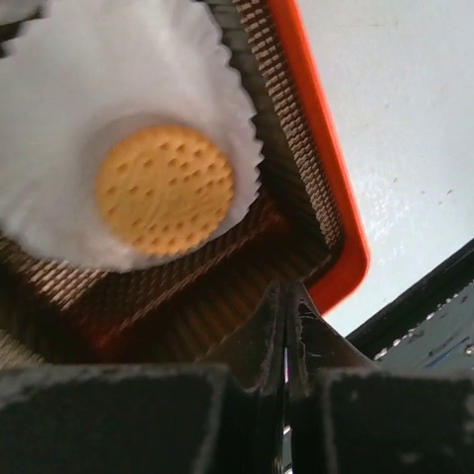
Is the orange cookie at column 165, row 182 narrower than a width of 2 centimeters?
no
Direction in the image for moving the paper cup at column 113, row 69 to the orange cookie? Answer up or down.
down
